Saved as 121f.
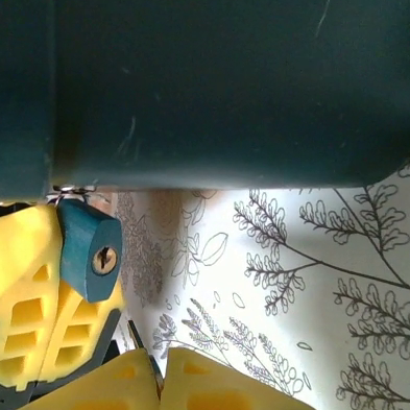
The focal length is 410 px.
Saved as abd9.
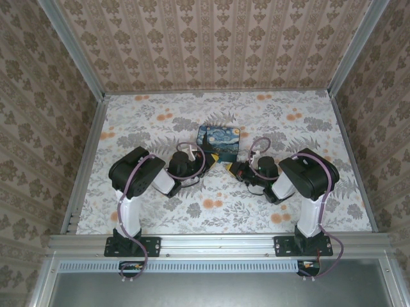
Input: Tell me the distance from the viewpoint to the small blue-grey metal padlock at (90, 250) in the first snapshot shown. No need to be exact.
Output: 11 cm
